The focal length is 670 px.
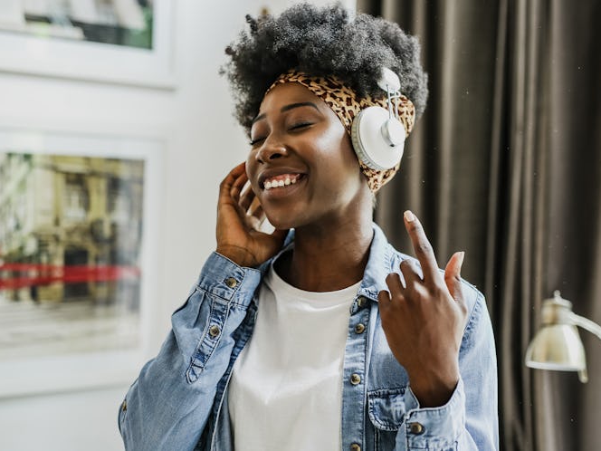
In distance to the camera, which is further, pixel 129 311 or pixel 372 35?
pixel 129 311

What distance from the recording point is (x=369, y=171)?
1036mm

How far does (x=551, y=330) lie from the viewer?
861mm

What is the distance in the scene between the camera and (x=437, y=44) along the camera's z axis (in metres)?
1.47

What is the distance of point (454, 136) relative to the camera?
1.42 m

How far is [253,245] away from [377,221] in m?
0.53

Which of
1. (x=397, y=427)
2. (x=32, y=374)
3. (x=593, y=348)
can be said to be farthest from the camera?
(x=32, y=374)

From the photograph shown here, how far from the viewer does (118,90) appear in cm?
166

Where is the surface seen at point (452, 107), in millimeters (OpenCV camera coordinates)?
(323, -251, 1424)

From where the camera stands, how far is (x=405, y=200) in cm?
156

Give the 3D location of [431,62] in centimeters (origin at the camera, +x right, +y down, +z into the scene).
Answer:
(29, -36, 149)

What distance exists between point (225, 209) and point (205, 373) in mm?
298

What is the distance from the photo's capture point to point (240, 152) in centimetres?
186

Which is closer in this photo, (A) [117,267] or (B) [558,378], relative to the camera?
(B) [558,378]

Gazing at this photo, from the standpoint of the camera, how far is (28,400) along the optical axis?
5.15ft

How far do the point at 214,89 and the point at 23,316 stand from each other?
76cm

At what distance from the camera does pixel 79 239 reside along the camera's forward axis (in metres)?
1.63

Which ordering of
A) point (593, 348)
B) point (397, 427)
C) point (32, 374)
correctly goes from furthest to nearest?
point (32, 374) → point (593, 348) → point (397, 427)

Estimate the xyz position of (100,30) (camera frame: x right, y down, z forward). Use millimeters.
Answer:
(-487, -476, 1624)

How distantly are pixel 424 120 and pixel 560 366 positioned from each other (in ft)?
2.56

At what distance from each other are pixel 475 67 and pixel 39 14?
1.00 meters

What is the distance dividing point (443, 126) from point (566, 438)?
0.66m
